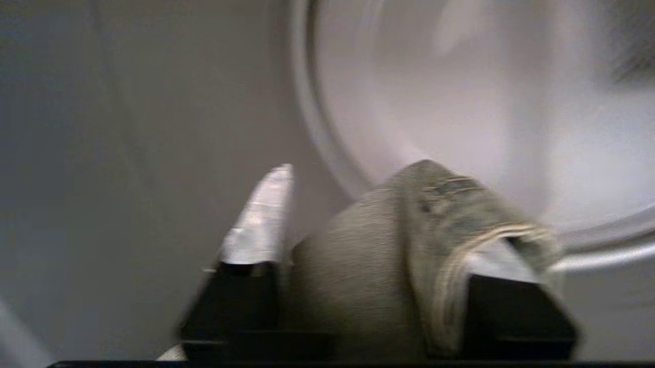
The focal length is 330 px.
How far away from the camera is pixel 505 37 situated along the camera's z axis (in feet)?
1.031

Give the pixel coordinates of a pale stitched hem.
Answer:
[444, 279]
